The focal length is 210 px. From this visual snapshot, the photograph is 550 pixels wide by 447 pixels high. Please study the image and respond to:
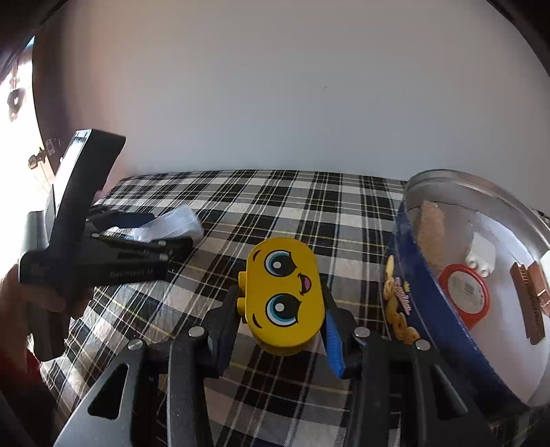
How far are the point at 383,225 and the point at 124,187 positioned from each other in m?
0.519

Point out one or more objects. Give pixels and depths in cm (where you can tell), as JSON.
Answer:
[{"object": "plaid cloth", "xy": [275, 206], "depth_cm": 26.0}, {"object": "yellow toy block", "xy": [283, 296], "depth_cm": 9.8}, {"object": "round blue tin", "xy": [430, 292], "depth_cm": 8.2}, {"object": "small white block", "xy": [481, 254]}, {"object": "plain white wall", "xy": [275, 86], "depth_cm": 25.4}]

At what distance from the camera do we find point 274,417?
0.094 meters

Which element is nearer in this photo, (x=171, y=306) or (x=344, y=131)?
(x=171, y=306)

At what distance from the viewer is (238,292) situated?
4.28 inches

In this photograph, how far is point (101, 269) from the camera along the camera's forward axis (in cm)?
10.5

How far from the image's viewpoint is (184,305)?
0.163 metres

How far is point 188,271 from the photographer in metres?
0.192

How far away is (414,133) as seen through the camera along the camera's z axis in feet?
0.782

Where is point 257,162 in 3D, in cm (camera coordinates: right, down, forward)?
(-3.3, -12.7, 34.8)

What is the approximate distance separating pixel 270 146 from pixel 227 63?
0.162 metres

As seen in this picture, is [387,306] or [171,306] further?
[171,306]

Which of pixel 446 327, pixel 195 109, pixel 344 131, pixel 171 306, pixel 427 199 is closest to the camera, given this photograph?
pixel 446 327

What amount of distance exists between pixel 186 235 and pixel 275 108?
0.738 ft

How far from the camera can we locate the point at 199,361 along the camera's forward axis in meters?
0.065

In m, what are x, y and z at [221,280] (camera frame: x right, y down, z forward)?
(-0.049, 0.039, 0.182)

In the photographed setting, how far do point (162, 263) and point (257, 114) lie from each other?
0.264m

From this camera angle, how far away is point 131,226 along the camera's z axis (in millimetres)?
203
